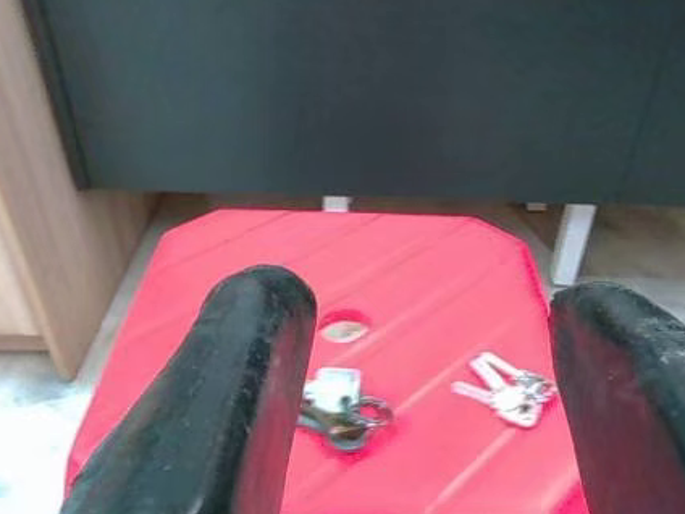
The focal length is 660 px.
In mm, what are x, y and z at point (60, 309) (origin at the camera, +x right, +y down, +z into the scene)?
(-380, 71, 897)

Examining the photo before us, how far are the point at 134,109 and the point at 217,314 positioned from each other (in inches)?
33.46

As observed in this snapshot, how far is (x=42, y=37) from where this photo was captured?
31.98 inches

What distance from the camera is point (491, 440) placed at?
0.322 m

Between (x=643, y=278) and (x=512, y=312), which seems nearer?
(x=512, y=312)

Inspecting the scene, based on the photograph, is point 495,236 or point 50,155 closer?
point 495,236

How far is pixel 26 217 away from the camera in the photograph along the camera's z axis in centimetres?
80.9

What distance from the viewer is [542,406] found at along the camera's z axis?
1.108 feet

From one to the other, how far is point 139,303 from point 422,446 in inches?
8.08

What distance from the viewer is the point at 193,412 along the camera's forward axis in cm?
6.3

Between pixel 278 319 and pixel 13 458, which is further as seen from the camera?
pixel 13 458

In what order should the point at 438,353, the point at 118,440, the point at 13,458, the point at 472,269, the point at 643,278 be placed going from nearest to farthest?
the point at 118,440 < the point at 438,353 < the point at 472,269 < the point at 13,458 < the point at 643,278

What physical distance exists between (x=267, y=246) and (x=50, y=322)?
0.533m

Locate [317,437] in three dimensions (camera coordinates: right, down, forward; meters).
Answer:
(-0.013, 0.090, 0.325)

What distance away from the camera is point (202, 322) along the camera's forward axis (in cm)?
7.9

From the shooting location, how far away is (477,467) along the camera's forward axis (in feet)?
1.013

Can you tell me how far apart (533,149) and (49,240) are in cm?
65.3

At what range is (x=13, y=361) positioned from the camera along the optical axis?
97.2 cm

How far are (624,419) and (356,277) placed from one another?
360 mm

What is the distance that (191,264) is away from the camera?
44.8 centimetres

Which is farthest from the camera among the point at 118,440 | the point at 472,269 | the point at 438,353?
the point at 472,269

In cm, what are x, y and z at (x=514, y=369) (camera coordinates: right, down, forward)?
(9.7, 6.3, 36.0)

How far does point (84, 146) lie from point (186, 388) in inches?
35.87
